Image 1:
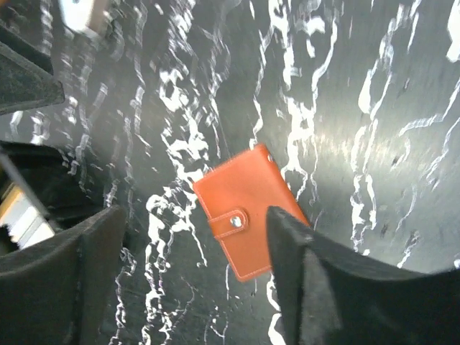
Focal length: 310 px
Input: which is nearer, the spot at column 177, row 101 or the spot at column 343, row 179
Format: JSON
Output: {"estimate": "spot at column 343, row 179"}
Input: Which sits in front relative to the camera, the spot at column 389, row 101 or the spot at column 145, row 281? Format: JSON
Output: {"estimate": "spot at column 389, row 101"}
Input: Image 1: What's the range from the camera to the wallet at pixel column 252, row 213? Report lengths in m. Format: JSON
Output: {"estimate_m": 0.279}
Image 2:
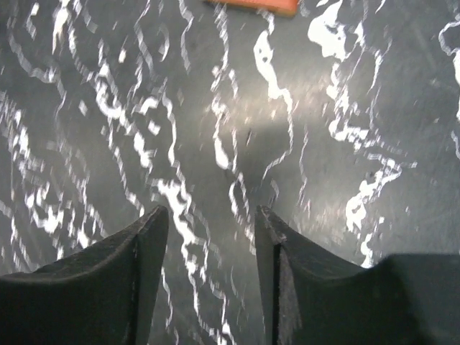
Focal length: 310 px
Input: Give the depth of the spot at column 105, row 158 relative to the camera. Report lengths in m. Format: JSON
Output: {"estimate_m": 0.285}
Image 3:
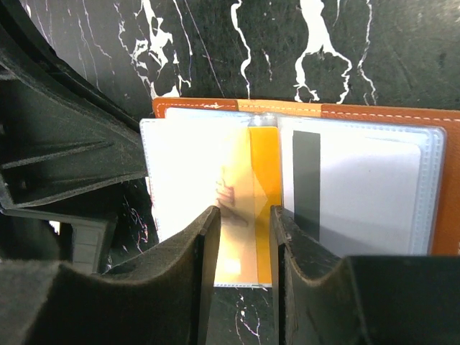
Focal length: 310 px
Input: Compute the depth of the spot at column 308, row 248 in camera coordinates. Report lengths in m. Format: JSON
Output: {"estimate_m": 0.088}
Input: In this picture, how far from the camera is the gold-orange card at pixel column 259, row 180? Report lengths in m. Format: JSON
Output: {"estimate_m": 0.145}
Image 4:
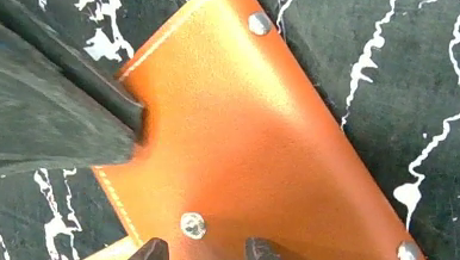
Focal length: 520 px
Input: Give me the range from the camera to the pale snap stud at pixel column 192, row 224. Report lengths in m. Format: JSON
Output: {"estimate_m": 0.157}
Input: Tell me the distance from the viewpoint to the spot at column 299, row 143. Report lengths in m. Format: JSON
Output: {"estimate_m": 0.140}
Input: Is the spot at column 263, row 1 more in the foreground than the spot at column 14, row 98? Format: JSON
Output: {"estimate": false}
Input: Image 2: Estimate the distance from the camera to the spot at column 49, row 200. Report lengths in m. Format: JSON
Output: {"estimate_m": 0.297}
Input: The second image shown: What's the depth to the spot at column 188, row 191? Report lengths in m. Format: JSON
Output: {"estimate_m": 0.281}
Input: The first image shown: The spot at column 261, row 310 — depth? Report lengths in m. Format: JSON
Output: {"estimate_m": 0.296}
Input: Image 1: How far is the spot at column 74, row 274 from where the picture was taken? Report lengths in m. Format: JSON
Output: {"estimate_m": 0.086}
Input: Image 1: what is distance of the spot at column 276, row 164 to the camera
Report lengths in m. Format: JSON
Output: {"estimate_m": 0.284}
